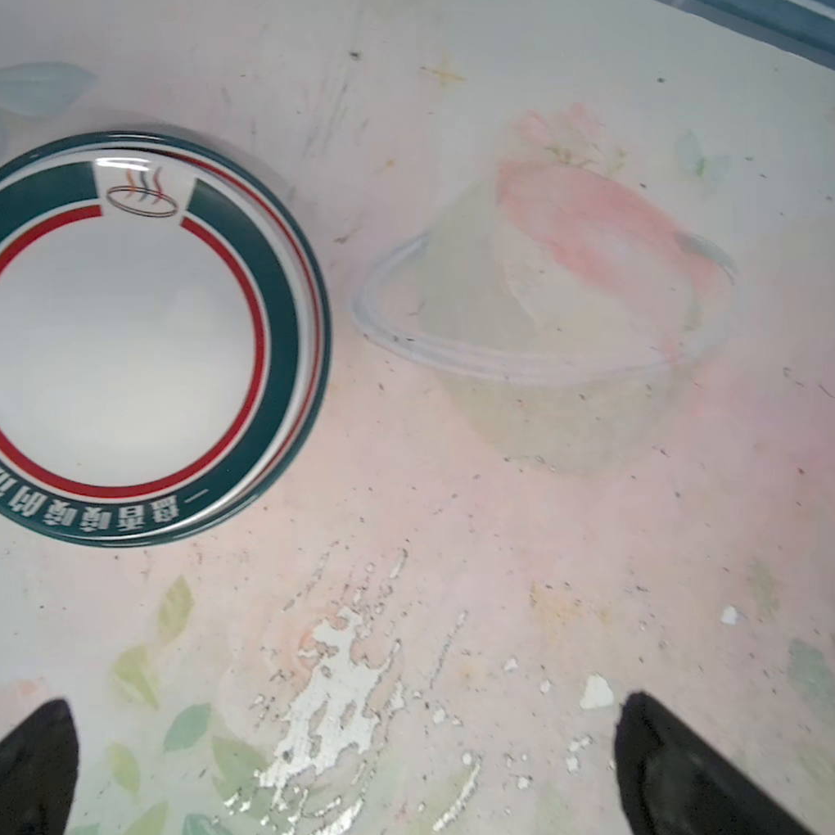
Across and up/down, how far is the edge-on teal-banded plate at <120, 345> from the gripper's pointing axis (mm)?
left: 120 mm, down: 24 mm

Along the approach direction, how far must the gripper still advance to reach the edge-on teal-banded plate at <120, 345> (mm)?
209 mm

